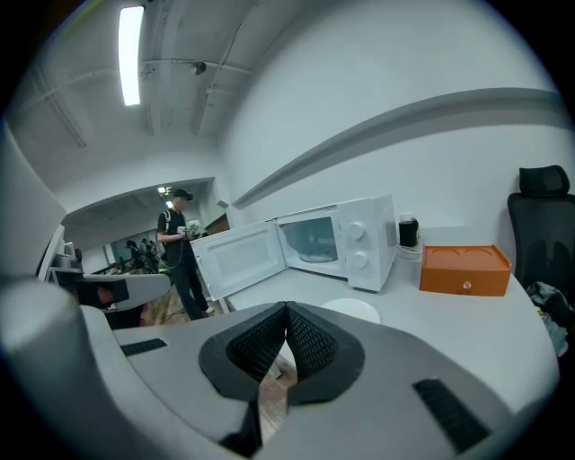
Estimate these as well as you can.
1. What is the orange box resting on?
The orange box is on the white table.
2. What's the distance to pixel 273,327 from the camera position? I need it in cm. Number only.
9.0
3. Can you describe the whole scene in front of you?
A white microwave with its door open stands on a white table, with an orange box to its right and a white round item in front. My gripper's dark jaws are at the bottom of the view. A person in dark clothes and a cap stands in the background on the left, and there is a black office chair on the right.
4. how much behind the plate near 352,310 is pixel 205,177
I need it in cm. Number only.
207.5
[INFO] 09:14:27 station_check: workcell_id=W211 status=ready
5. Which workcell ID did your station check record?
W211
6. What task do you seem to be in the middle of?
Probably something with the open microwave
